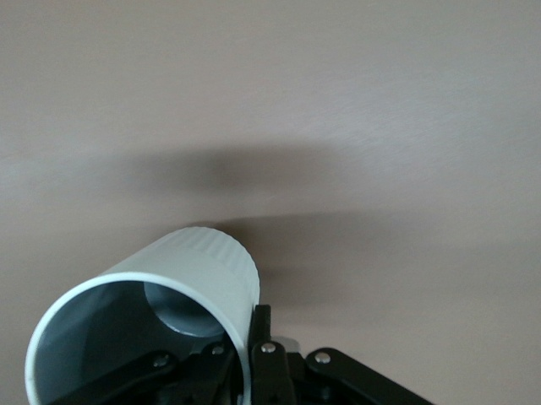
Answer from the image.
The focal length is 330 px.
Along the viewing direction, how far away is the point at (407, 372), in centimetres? about 23.0 cm
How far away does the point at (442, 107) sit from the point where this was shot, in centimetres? about 19.9 cm
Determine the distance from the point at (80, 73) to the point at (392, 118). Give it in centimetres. about 20.7 cm
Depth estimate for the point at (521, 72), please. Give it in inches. about 7.6 in
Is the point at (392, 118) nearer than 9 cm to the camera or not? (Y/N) N
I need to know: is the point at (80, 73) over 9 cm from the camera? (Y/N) Y
